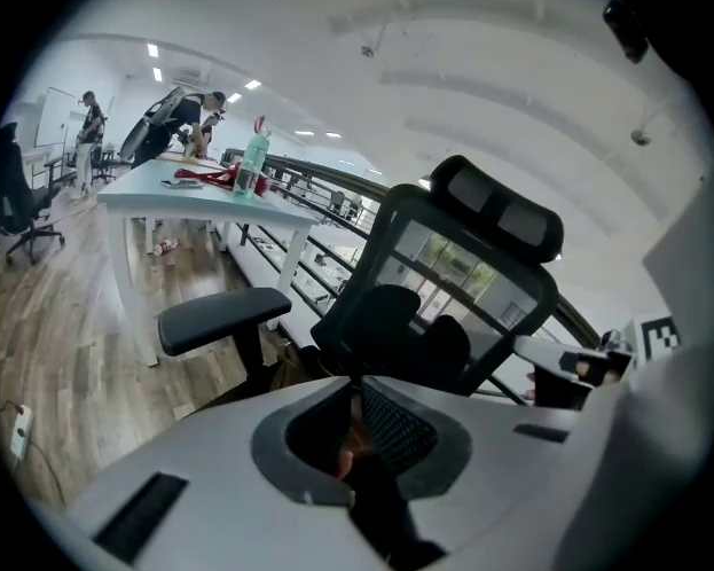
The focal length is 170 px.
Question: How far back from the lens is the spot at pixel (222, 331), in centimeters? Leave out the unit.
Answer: 21.5

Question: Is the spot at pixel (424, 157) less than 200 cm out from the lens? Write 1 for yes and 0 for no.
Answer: 0

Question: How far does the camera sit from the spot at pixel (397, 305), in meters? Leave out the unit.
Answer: 0.419

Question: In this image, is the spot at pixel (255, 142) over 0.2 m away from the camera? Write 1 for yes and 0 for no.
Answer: 1

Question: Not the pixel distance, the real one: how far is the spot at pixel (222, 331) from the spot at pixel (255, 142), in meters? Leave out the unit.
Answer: 0.615

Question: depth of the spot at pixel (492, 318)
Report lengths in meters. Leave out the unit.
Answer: 0.351

